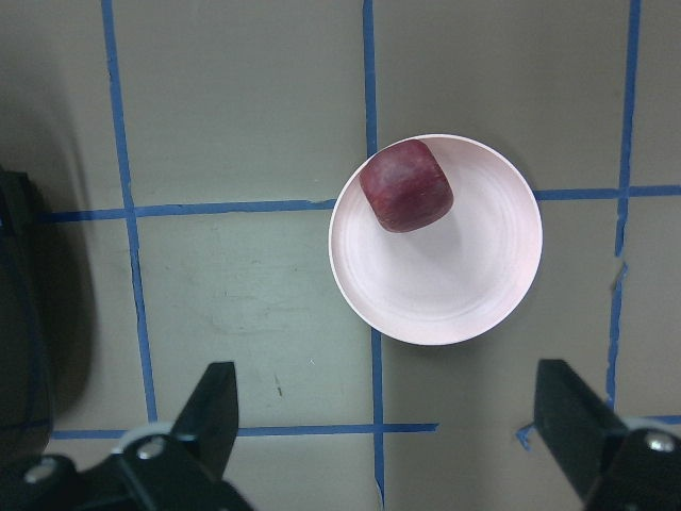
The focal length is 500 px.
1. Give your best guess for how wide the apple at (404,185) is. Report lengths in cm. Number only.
6.4
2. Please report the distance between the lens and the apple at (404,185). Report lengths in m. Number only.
0.398
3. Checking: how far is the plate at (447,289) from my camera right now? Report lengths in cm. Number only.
48.6
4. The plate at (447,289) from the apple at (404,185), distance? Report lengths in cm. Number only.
13.5
